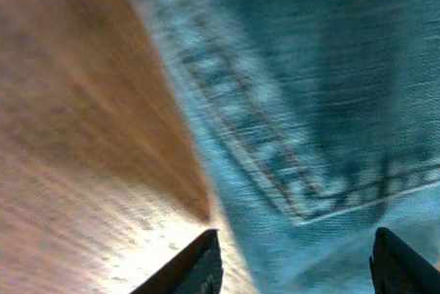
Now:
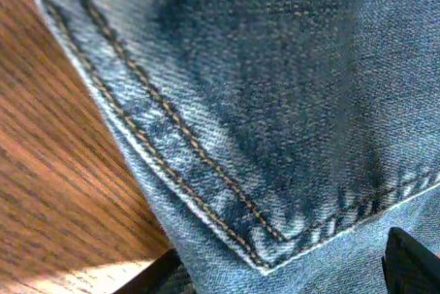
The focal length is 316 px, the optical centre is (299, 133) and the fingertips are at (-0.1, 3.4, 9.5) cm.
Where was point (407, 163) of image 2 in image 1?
out of view
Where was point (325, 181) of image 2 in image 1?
[373, 145]
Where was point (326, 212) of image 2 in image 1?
[368, 178]
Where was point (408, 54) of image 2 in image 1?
out of view
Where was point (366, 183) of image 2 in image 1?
[416, 154]
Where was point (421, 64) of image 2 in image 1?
out of view
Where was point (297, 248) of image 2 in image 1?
[334, 207]
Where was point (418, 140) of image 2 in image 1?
out of view
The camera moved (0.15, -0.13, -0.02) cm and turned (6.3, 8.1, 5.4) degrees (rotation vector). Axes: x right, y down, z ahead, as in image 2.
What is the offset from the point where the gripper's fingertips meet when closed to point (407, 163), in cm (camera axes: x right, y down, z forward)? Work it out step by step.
In image 1: out of view, so can't triangulate
Estimated depth ≈ 9.3 cm
Right of the camera = (x - centre x) · depth / focal length = (407 - 299) · 9.3 / 316 = 3.2 cm
Down from the camera = (y - centre y) · depth / focal length = (163 - 133) · 9.3 / 316 = 0.9 cm
From the fingertips = (right, down, depth) - fingertips = (3.2, 0.9, 9.3) - (-0.1, 3.4, 9.5) = (3.3, -2.5, -0.2) cm
Between the fingers? no
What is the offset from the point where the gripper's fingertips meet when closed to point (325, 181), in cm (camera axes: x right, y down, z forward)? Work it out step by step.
In image 1: (373, 145)
Lens distortion: small
With the camera's turn undone = (373, 145) rotated by (-6.3, -8.1, -5.4) degrees = (330, 175)
Parallax in y = 175 - 181 = -6 px, too small to triangulate
Estimated depth ≈ 7.5 cm
Right of the camera = (x - centre x) · depth / focal length = (325 - 299) · 7.5 / 316 = 0.6 cm
Down from the camera = (y - centre y) · depth / focal length = (181 - 133) · 7.5 / 316 = 1.1 cm
From the fingertips = (right, down, depth) - fingertips = (0.6, 1.1, 7.5) - (-0.1, 3.4, 9.5) = (0.7, -2.3, -2.0) cm
Between the fingers? no
